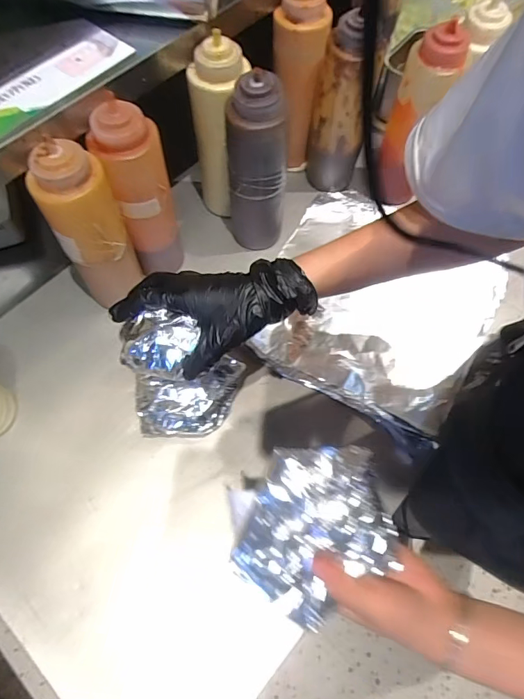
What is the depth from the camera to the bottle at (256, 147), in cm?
60.1
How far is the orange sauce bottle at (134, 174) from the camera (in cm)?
54.7
